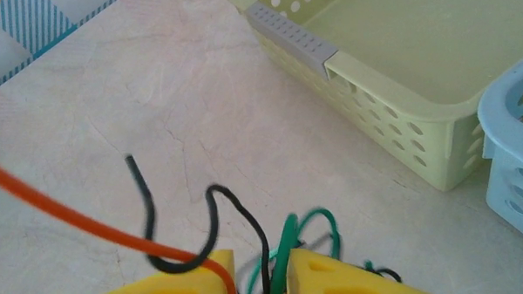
How far off is the light green perforated plastic basket at (397, 21) from whoever took this picture? Give it in cm. Return JSON. Answer: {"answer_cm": 27.0}
How far is it from the fingertips to the blue basket at (507, 112)? Give it in cm. Return JSON. Answer: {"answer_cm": 9.3}
What's the vertical misalignment between the gripper heading and the light green perforated plastic basket at (397, 21), seen in the wrist cam? Give it in cm. Return JSON. Count up as positive. Answer: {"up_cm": 3.6}
Determine the left-right offset of the light green perforated plastic basket at (397, 21) from the fingertips. Give it in cm. Return JSON. Positive means right. Answer: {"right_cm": 11.0}
